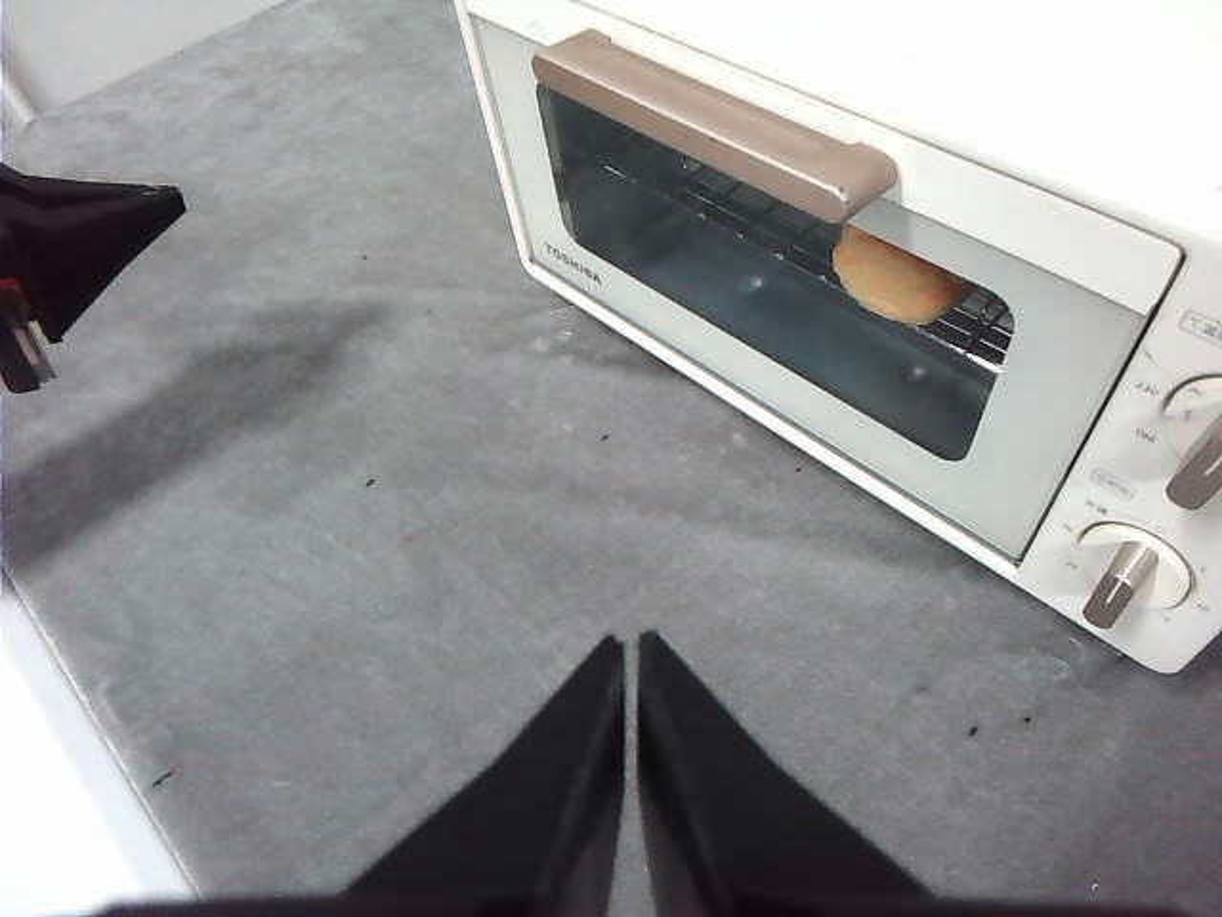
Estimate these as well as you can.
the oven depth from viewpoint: 10.2 inches
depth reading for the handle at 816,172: 9.9 inches
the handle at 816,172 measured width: 1.0 inches
